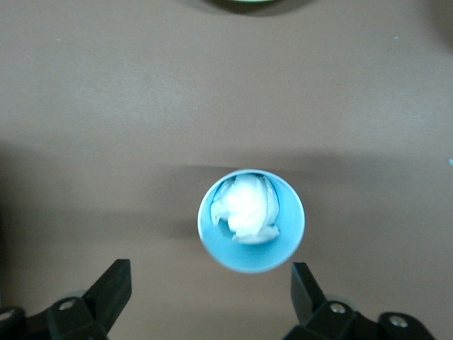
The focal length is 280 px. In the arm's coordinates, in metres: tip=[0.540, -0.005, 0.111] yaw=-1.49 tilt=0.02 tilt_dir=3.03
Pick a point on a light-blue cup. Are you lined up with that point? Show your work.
Light-blue cup: pixel (241, 258)
Where the gripper would land: (215, 245)
Offset right in the picture ≈ 0.020 m
Offset up in the picture ≈ -0.012 m
Picture right, in the arm's axes = (cos(yaw), sin(yaw)) = (cos(-1.49), sin(-1.49)) = (0.081, -0.997)
Picture up, in the arm's axes = (-sin(yaw), cos(yaw)) = (0.997, 0.081)
Move = offset right × picture right + offset up × picture up = 0.020 × (0.081, -0.997) + (-0.012) × (0.997, 0.081) = (-0.010, -0.021) m
Target = tip + move = (0.540, -0.005) + (-0.010, -0.021) = (0.530, -0.026) m
Distance to move = √((-0.010)² + (-0.021)²) = 0.023 m
Lined up (within 0.02 m)? 0.023 ≥ 0.02, so no
